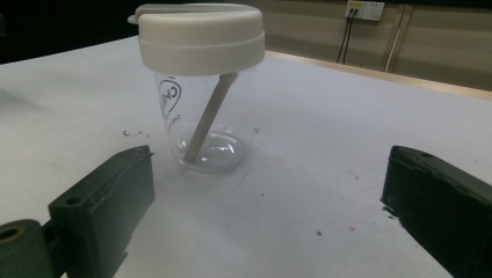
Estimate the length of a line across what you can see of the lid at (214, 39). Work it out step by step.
Real size ~ 7.5 cm
Edge pixels: (139, 39), (263, 39)
Apparent size = 263 - 139 = 124 px
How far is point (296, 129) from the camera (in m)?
0.259
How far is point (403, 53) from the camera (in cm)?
125.3
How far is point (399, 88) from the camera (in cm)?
34.6
